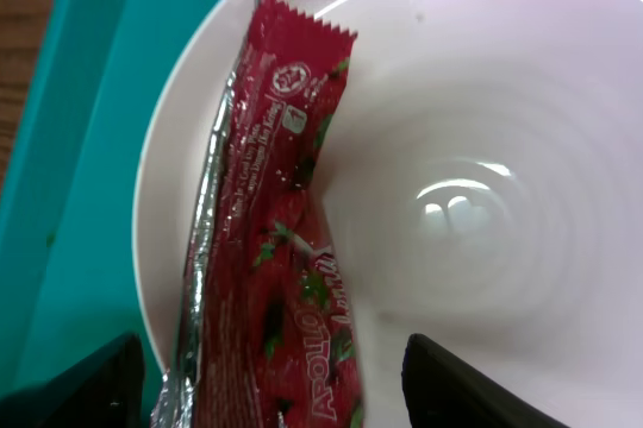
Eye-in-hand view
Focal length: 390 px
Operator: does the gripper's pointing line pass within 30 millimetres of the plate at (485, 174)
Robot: no
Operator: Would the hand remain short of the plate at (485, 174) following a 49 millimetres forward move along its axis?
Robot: no
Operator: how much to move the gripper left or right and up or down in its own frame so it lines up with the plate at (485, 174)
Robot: 62 millimetres right, 35 millimetres up
